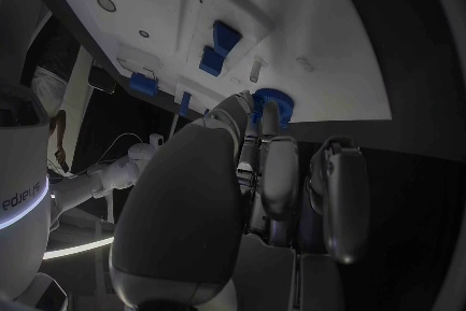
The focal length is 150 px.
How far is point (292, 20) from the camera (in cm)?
8.3
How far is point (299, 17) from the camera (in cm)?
7.7
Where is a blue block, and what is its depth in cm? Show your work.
Location: (211, 62)
Edge pixels: (202, 57), (222, 66)
Apparent span = √((222 − 202)² + (66 − 57)²) = 22 px
Real span ≈ 2.1 cm
Distance = focal length × real span / apparent span = 150 × 2.1 / 22 = 14.3 cm
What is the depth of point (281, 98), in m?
0.177
